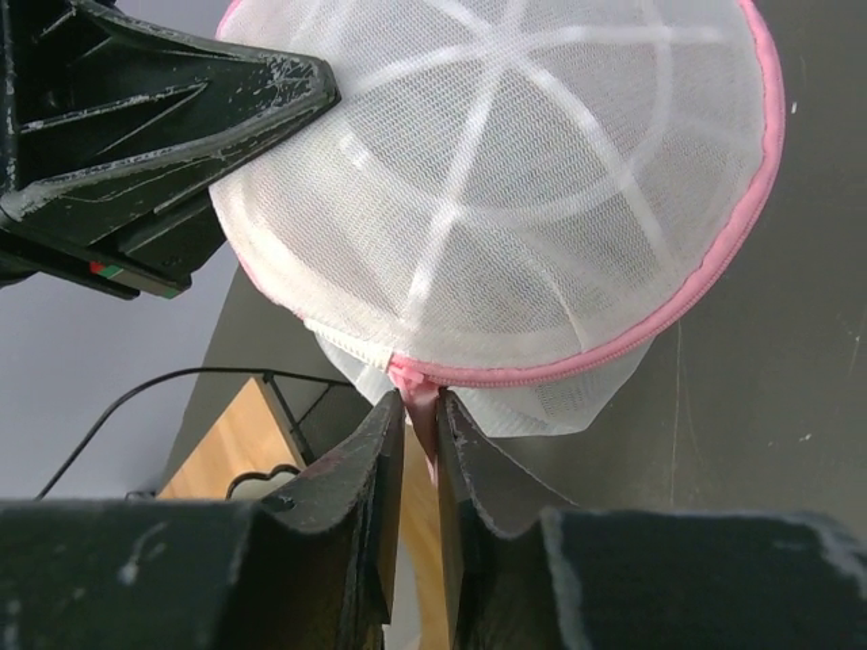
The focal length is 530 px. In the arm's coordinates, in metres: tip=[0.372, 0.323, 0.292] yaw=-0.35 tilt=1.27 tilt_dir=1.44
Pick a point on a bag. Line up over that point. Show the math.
Bag: pixel (501, 176)
Going straight down, the gripper lands at: (647, 464)
Error right in the picture ≈ 0.038 m (measured in the arm's xy plane; from this camera angle, the point appears left of the landing spot)
Error up in the picture ≈ 0.048 m
Picture right, in the arm's axes = (cos(yaw), sin(yaw)) = (cos(-0.35), sin(-0.35)) = (0.939, -0.343)
Picture up, in the arm's axes = (-sin(yaw), cos(yaw)) = (0.343, 0.939)
Move = error right · picture right + error up · picture up = 0.038 · (0.939, -0.343) + 0.048 · (0.343, 0.939) = (0.052, 0.032) m
Target = tip + move = (0.372, 0.323) + (0.052, 0.032) = (0.424, 0.355) m
Distance to move = √(0.052² + 0.032²) = 0.061 m
Lined up before the move (within 0.02 m)? 0.061 ≥ 0.02, so no
